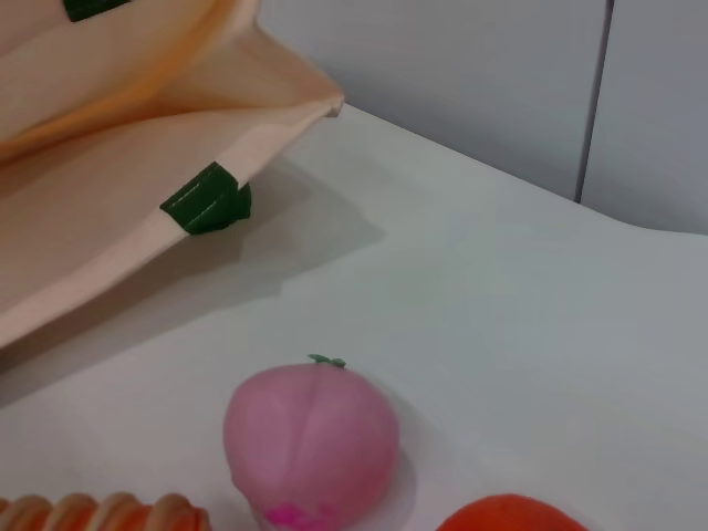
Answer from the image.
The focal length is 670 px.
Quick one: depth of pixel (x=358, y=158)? The range from the camera to pixel (x=358, y=158) is 55.7 cm.
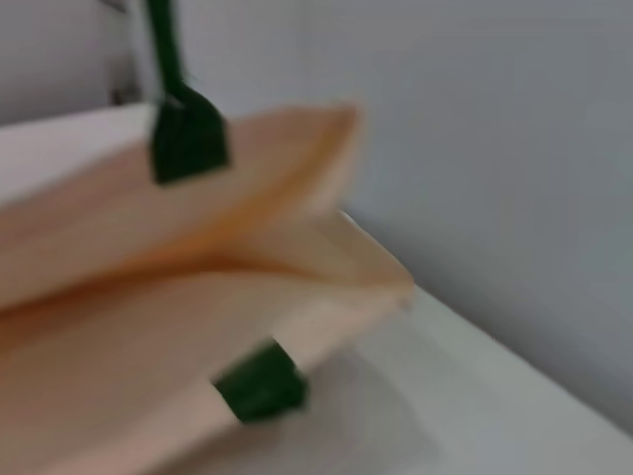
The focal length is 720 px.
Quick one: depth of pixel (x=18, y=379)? The range from the camera to pixel (x=18, y=379) is 48.8 cm.
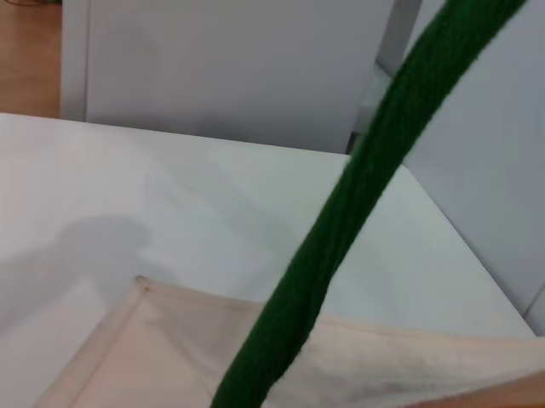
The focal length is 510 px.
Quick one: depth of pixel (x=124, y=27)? The range from the camera to pixel (x=124, y=27) is 62.6 cm.
